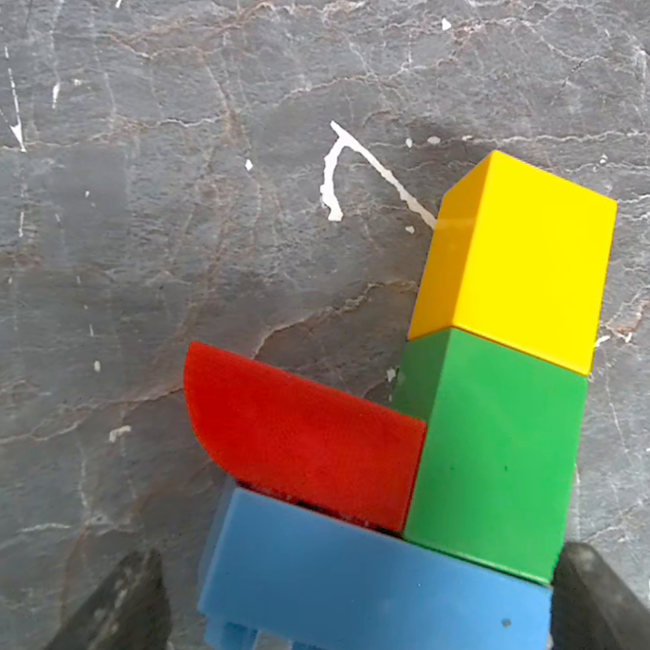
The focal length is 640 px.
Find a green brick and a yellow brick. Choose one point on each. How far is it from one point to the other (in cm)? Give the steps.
Green brick: pixel (502, 406), depth ≈ 12.7 cm
Yellow brick: pixel (514, 275), depth ≈ 13.5 cm
Offset in the image plane ≈ 2.4 cm
Depth offset = 13.5 - 12.7 = 0.8 cm
Distance = sqrt(offset in the image plane^2 + depth offset^2) = sqrt(2.4^2 + 0.8^2) = 2.5 cm
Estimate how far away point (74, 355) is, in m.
0.140
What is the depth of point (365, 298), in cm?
15.8
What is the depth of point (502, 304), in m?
0.132
